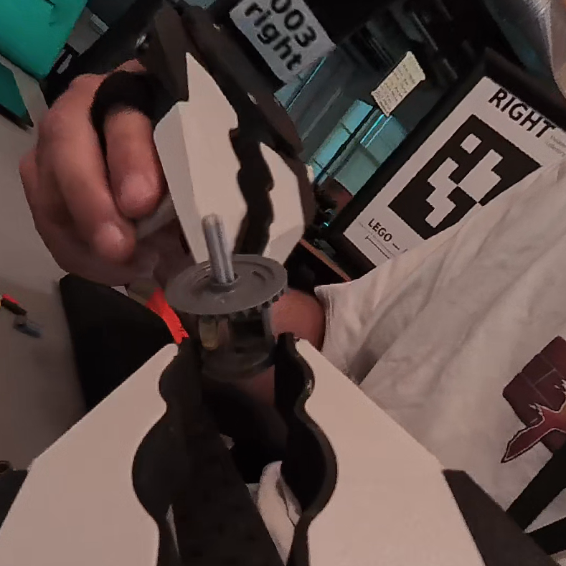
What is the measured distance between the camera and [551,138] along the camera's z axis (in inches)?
31.20

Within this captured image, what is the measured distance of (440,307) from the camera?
0.437 metres

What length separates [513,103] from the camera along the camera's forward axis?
823 mm

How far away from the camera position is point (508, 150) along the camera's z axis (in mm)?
812

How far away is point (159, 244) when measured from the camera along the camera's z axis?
0.839 feet

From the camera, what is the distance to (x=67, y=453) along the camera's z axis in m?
0.092
